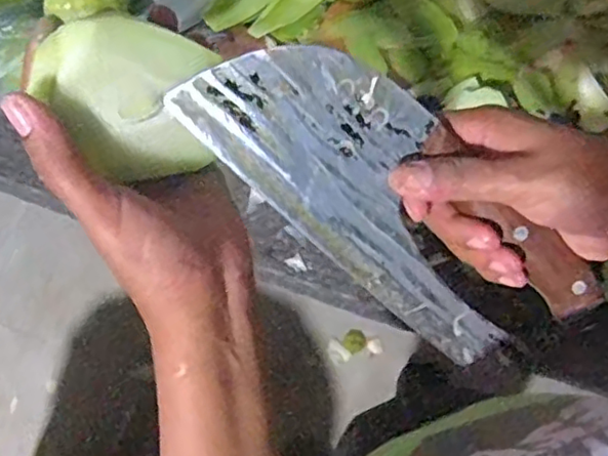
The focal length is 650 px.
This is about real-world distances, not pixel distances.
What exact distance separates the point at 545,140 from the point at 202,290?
170 mm

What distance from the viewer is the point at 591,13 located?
2.198ft

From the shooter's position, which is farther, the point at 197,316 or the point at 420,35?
the point at 420,35

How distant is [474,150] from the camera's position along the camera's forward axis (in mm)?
315

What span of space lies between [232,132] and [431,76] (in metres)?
0.438

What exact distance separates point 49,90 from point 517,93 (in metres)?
0.535

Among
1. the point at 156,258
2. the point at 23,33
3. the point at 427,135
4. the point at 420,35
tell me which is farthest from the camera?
the point at 420,35

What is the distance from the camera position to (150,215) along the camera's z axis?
0.931ft

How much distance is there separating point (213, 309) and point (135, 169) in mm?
75

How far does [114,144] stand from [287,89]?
0.084 metres

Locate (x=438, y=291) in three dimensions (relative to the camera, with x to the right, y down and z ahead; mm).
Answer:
(69, 33, 335)

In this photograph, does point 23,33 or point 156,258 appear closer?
point 156,258

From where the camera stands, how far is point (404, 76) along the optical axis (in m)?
0.699

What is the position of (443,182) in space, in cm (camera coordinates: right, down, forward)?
(6.4, -2.1, 30.0)

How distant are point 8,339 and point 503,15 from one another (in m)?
1.147

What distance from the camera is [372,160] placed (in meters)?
0.317

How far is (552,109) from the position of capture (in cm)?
68.1

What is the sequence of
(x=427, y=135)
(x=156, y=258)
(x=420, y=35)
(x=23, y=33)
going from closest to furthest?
(x=156, y=258)
(x=427, y=135)
(x=23, y=33)
(x=420, y=35)

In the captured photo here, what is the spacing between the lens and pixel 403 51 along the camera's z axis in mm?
698

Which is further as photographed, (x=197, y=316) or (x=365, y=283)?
(x=365, y=283)

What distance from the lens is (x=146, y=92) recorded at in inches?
11.66

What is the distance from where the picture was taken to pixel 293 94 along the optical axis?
0.307 meters

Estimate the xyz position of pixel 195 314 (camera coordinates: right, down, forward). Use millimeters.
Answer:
(-49, 38, 290)
